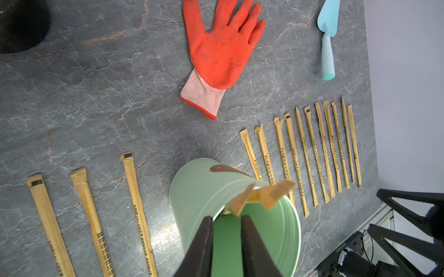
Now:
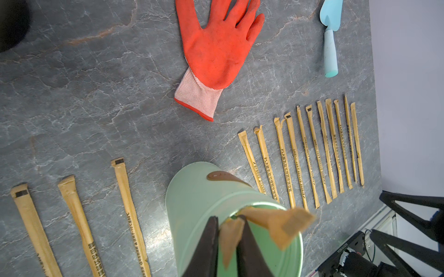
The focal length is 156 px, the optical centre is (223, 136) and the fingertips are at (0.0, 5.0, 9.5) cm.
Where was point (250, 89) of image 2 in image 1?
[252, 90]
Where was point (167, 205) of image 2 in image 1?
[171, 199]
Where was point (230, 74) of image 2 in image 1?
[233, 75]
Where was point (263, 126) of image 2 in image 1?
[264, 125]
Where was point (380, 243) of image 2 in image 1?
[378, 237]
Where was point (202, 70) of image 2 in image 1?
[206, 71]
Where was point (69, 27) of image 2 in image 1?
[86, 29]
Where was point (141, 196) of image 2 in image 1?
[147, 189]
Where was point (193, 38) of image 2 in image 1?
[199, 41]
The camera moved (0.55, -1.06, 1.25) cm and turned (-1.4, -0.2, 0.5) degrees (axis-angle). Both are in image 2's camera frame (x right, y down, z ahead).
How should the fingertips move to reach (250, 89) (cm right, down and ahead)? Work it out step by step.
Same point in image 1: (252, 90)
Lens distortion: small
Without the rotation = (252, 90) rotated by (1.4, 0.2, -0.5) degrees = (252, 86)
Shift in y = 86 - 89 = -3 px, too small to triangulate
Estimated depth ≈ 29.2 cm
Right of the camera ≈ 5.0 cm
Down from the camera ≈ -8.2 cm
Offset = (right, down, depth) - fingertips = (5.0, -8.2, 29.2) - (0.0, 5.0, 9.5) = (5.0, -13.2, 19.7) cm
Would the fingertips close on that exact spot? no
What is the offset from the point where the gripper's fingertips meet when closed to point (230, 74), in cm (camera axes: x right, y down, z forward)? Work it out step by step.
Same point in image 1: (233, 75)
Lens distortion: small
Without the rotation = (233, 75) rotated by (1.4, 0.2, -0.5) degrees = (233, 70)
Shift in y = 70 - 74 = -4 px, too small to triangulate
Estimated depth ≈ 26.0 cm
Right of the camera ≈ 1.1 cm
Down from the camera ≈ -9.7 cm
Offset = (right, down, depth) - fingertips = (1.1, -9.7, 26.0) - (0.0, 5.0, 9.5) = (1.1, -14.7, 16.5) cm
Would the fingertips close on that exact spot? no
